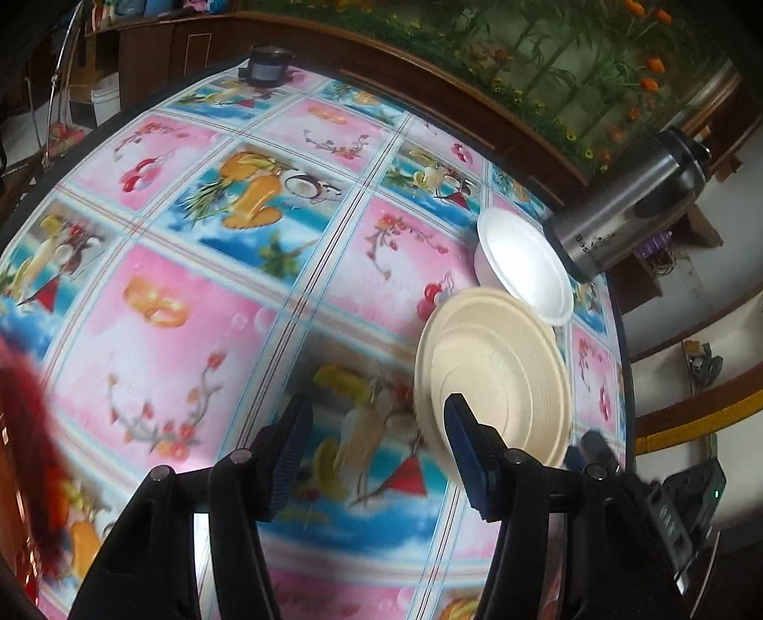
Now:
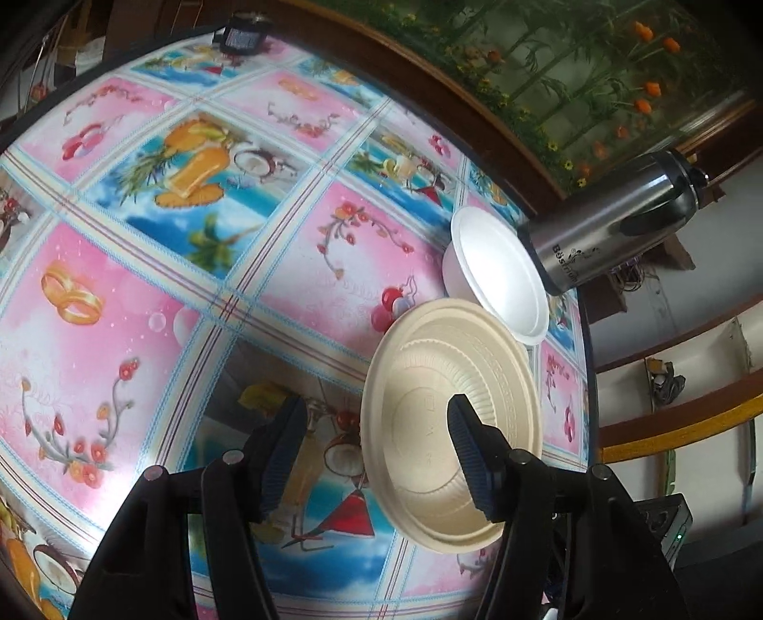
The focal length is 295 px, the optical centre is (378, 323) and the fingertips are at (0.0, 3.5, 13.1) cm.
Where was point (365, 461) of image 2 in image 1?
[420, 428]
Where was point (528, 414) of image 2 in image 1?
[558, 390]
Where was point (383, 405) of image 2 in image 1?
[431, 381]
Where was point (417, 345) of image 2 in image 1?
[457, 329]
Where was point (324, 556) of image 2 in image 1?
[384, 515]
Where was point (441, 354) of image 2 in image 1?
[478, 337]
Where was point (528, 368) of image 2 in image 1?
[556, 347]
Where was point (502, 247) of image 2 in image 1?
[526, 242]
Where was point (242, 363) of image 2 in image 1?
[314, 350]
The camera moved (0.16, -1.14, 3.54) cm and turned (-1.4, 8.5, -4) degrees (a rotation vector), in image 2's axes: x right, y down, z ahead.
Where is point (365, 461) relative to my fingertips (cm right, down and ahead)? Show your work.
Match in image 1: (420, 428)
Lens distortion: too large to triangulate
Depth by eye ≈ 11.1 cm
Right of the camera ≈ -0.5 cm
Down from the camera ≈ 5.6 cm
From the fingertips = (right, down, depth) - fingertips = (-0.5, 5.6, 11.1) - (0.0, 3.5, 13.1) = (-0.5, 2.1, -2.0) cm
Between the fingers? maybe
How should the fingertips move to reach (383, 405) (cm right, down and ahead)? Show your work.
Match in image 1: (431, 381)
Lens distortion: small
Corrected for the turn = (431, 381) rotated by (1.4, -8.5, 4) degrees = (383, 375)
Shift in y = 375 - 405 = -30 px
Pixels from centre = 375 - 323 = 52 px
Depth = (focal length · move down - pixels from centre · move ahead) / shift = (295 · (-1.14) - 52 · 3.54) / (-30) = (-336.3 - 184.08) / (-30) = -520.38 / (-30) = 17.3 cm
Right of the camera = (x - centre x) · depth / focal length = (383 - 378) · 17.3 / 295 = 0.3 cm
Down from the camera = (y - centre y) · depth / focal length = (405 - 323) · 17.3 / 295 = 4.8 cm
From the fingertips = (right, down, depth) - fingertips = (0.3, 4.8, 17.3) - (0.0, 3.5, 13.1) = (0.3, 1.3, 4.2) cm
Between the fingers? no
